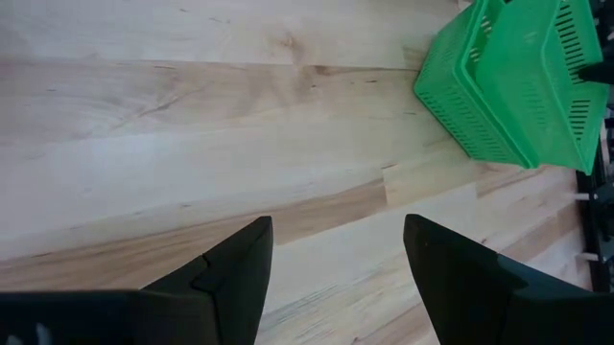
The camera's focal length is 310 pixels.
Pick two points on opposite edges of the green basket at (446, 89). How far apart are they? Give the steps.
Real size ≈ 15.1 cm
Opposite edges: (453, 20), (482, 159)
Size in pixels = √((482 - 453)² + (159 - 20)²) = 142 px
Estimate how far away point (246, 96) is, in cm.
21.8
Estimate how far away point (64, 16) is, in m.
0.165
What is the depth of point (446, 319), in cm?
7.9
